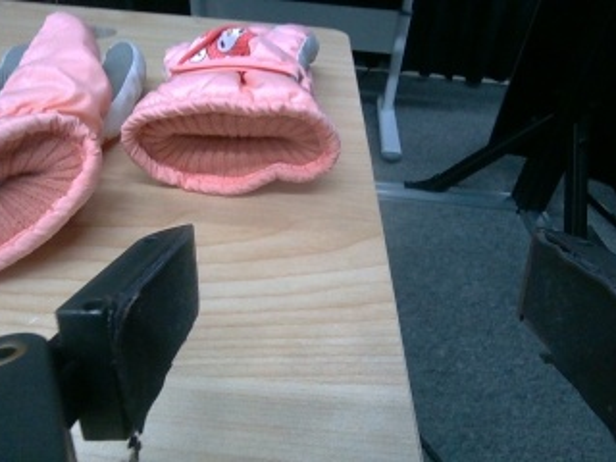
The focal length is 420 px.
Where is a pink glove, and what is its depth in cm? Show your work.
Position in the image: (228, 131)
Edge pixels: (122, 131), (313, 95)
Size in the image = √((313 - 122)² + (131 - 95)²) = 194 px
True size ≈ 8.6 cm
Distance = focal length × true size / size in the image = 420 × 8.6 / 194 = 18.6 cm
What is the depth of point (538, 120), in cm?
114.3
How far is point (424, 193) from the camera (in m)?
1.29
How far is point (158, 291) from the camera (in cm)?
7.4
